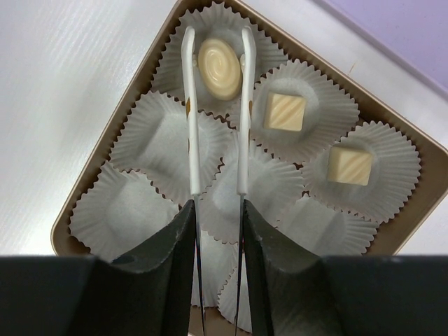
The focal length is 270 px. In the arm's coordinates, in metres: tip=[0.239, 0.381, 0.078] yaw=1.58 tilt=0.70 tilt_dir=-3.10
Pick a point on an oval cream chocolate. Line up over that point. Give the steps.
Oval cream chocolate: pixel (218, 67)
Where the gripper would land: (221, 184)
Error right in the image: about -0.001 m
Error up in the image: about 0.080 m
Image right, in the arm's axes = (cos(yaw), sin(yaw)) = (cos(1.58), sin(1.58)) = (-0.009, 1.000)
Image up, in the arm's axes = (-sin(yaw), cos(yaw)) = (-1.000, -0.009)
Move = error right * image right + error up * image up = -0.001 * (-0.009, 1.000) + 0.080 * (-1.000, -0.009) = (-0.080, -0.002) m
Goal = tip + move = (0.239, 0.381) + (-0.080, -0.002) = (0.159, 0.379) m
Length of the move = sqrt((-0.080)^2 + (-0.002)^2) = 0.080 m
Already lined up (within 0.02 m)? 0.080 >= 0.02, so no
